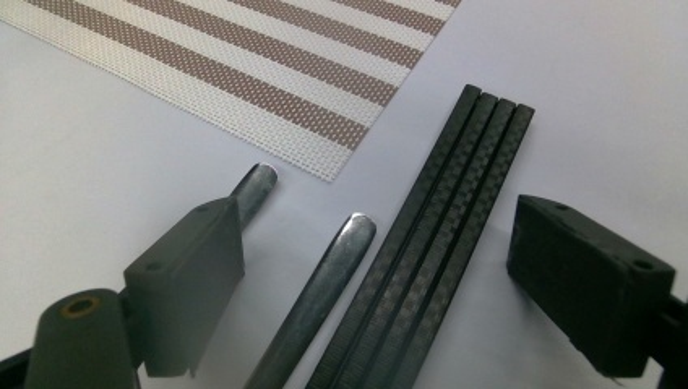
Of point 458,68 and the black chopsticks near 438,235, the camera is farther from point 458,68.
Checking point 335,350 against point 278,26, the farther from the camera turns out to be point 278,26.
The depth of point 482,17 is 0.154 m.
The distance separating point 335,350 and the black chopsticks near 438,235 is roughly 0.042 m.
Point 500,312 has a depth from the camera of 0.095 m.
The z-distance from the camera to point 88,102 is 0.135 m.
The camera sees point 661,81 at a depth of 0.134 m.
